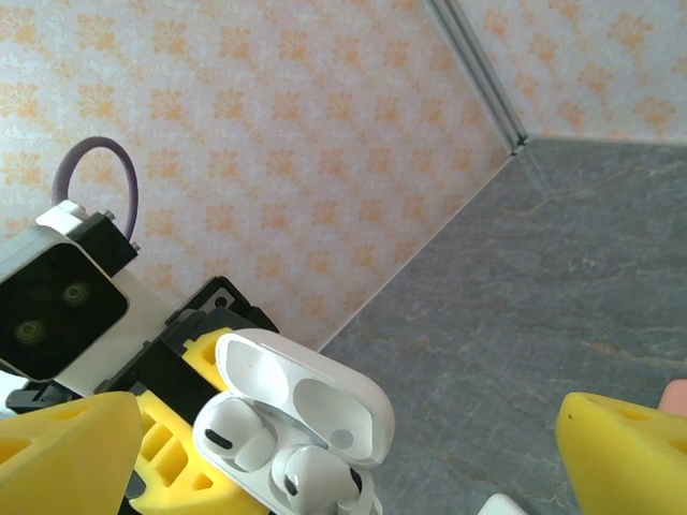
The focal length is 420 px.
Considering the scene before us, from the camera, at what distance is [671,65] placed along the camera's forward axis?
0.53m

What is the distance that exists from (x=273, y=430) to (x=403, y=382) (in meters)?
0.50

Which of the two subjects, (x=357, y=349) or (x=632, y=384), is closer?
(x=632, y=384)

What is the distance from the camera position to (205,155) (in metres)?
0.69

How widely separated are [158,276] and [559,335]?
24.20 inches

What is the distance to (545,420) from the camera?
43.0 centimetres

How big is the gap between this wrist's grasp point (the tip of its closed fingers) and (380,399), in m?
0.01

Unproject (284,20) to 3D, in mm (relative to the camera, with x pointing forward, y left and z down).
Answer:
(671, 101, -376)

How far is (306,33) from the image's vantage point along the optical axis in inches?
27.10

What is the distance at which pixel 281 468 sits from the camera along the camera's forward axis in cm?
10.8

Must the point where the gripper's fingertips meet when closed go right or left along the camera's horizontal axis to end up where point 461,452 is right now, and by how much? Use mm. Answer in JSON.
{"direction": "right", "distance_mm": 126}

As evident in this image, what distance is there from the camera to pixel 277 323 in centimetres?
80.3

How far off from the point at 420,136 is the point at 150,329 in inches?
28.13

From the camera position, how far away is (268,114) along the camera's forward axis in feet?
2.31

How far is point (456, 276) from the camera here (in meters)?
0.67

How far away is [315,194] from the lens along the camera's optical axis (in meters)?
0.77

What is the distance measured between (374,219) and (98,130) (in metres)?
0.49

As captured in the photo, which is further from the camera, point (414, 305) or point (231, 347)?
point (414, 305)

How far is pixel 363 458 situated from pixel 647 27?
25.41 inches

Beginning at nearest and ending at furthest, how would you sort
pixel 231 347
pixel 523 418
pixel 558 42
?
pixel 231 347 < pixel 523 418 < pixel 558 42

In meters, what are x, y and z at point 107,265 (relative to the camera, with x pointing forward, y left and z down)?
(0.167, 0.096, 0.005)

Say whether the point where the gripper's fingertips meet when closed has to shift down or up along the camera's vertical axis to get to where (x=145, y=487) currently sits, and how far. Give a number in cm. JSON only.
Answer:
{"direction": "down", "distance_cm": 3.5}

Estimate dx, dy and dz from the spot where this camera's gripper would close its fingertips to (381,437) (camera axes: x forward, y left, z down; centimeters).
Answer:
(0.6, -0.8, 0.8)

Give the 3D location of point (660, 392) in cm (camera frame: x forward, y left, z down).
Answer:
(38.2, -28.8, 12.7)

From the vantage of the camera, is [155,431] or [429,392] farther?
[429,392]

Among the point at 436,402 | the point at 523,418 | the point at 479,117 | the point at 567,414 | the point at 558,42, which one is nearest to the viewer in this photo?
the point at 567,414

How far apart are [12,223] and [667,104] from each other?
0.95m
